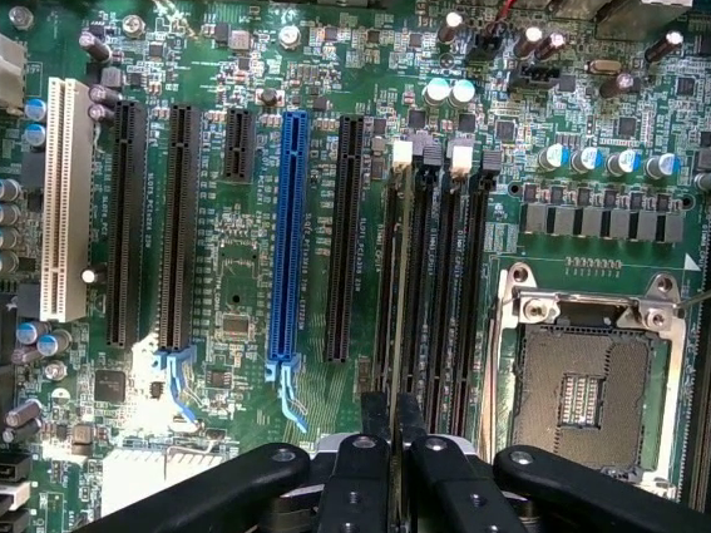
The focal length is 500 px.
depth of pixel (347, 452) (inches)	4.2
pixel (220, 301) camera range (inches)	7.3
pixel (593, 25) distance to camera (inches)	7.2
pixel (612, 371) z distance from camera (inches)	7.4
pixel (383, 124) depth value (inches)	7.2
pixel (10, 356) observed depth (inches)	7.1
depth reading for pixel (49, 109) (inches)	6.5
